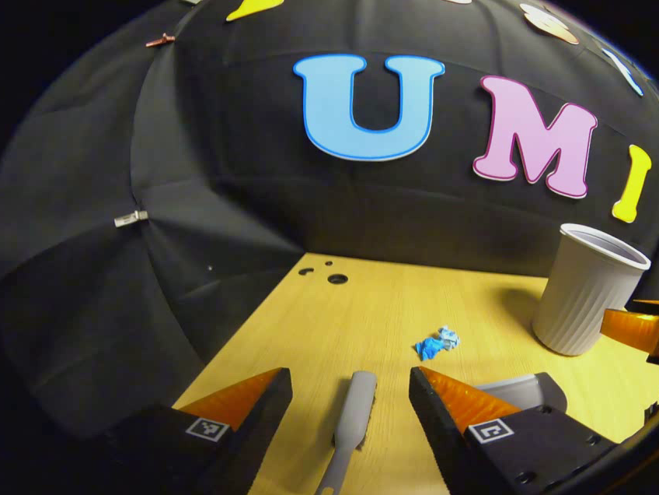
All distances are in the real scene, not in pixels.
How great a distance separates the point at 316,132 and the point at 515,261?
0.691 m

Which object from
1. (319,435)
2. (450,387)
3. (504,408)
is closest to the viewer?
(504,408)

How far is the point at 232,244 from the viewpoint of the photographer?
735mm

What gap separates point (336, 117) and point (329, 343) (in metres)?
0.561

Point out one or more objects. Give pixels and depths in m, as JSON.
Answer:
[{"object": "broom", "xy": [353, 410], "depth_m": 0.239}, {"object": "trash", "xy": [436, 343], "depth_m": 0.380}]

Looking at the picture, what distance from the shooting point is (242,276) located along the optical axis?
0.790 meters

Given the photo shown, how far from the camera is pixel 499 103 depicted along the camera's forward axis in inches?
14.68

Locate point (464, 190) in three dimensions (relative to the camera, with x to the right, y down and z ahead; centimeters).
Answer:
(33.6, -16.9, 54.7)

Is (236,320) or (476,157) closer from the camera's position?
(476,157)

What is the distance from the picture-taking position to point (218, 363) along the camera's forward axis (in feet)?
1.193

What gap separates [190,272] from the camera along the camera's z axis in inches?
26.25

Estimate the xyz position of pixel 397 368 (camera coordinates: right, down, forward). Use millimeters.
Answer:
(110, 229, 359)

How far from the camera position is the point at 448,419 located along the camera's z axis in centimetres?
7.2

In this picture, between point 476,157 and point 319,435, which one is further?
point 476,157

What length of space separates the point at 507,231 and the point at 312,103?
2.059 ft

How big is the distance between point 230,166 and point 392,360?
0.697 meters

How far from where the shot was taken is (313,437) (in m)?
0.235

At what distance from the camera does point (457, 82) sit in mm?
398
